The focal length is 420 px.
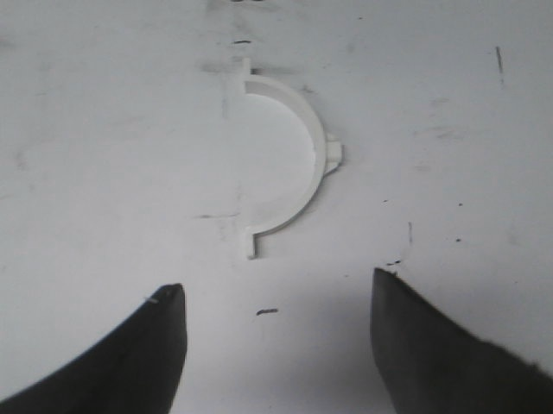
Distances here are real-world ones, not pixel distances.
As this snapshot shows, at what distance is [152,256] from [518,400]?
10.96 inches

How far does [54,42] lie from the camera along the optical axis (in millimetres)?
350

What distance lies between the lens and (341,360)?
29.5 centimetres

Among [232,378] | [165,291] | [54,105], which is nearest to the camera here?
[165,291]

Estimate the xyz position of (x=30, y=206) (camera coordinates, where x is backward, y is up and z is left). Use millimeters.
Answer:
(-319, -7, 180)

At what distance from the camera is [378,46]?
0.352 metres

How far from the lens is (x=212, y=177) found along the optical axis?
325mm

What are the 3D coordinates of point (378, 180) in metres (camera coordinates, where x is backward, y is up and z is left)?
(-0.325, 0.013, -0.080)

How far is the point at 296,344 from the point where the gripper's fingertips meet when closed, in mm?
195

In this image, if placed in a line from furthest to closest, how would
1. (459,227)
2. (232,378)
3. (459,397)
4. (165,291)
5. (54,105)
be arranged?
(54,105) → (459,227) → (232,378) → (165,291) → (459,397)

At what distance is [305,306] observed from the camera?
0.303 metres

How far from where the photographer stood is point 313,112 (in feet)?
1.038

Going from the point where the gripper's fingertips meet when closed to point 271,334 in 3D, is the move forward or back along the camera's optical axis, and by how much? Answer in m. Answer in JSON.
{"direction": "forward", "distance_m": 0.183}

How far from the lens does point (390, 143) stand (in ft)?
1.089

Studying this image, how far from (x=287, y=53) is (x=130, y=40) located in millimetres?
129

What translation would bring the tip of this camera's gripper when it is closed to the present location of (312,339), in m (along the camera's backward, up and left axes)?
(-0.182, -0.068, -0.024)

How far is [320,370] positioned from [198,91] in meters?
0.229

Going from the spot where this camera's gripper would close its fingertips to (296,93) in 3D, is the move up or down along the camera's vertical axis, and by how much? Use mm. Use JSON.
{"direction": "up", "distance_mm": 110}

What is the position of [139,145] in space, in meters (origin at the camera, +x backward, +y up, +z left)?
(-0.330, 0.040, 0.104)

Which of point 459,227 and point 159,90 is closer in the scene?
point 459,227

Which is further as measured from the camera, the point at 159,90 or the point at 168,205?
the point at 159,90

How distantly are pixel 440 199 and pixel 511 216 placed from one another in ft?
0.175

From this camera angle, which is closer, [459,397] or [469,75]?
[459,397]

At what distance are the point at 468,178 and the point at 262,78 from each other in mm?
174

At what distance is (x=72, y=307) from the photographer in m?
0.302

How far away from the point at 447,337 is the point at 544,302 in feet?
0.912

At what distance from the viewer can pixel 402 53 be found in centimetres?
35.0
